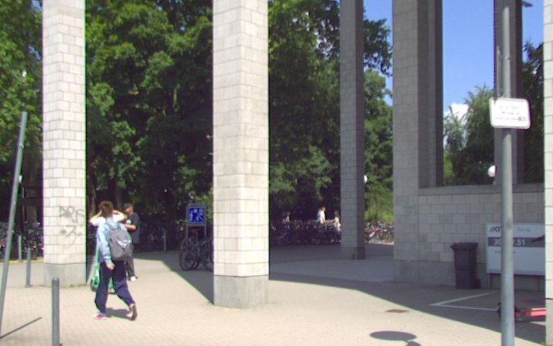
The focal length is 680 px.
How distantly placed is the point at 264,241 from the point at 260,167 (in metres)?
1.18

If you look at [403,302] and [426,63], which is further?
[426,63]

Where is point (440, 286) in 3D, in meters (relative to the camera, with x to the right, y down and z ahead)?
(3.32, 2.25, 13.77)

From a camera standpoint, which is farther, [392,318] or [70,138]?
[70,138]

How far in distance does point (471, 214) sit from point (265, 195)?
16.9 ft

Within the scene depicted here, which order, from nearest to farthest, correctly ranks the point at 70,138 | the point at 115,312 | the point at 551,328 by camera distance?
the point at 551,328 < the point at 115,312 < the point at 70,138

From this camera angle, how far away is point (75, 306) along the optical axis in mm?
11168

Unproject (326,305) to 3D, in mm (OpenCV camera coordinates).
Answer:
(769, 2008, 10483)

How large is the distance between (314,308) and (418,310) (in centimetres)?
160

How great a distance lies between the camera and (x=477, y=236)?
14.0 metres

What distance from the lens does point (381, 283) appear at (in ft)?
46.9

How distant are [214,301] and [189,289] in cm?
207

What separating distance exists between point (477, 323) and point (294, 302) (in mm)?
3217

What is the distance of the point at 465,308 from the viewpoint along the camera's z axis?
1043 cm

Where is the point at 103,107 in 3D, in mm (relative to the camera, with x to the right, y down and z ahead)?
(-6494, -2381, 25720)

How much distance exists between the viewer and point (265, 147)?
1120cm

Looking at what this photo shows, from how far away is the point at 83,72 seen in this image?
14969 mm

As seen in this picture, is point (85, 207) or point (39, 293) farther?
point (85, 207)

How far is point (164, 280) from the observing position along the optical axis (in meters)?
15.1

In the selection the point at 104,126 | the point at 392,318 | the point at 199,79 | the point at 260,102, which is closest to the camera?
the point at 392,318

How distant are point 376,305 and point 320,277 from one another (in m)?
4.77

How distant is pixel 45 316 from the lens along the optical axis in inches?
400

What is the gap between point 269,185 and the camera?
11.2m
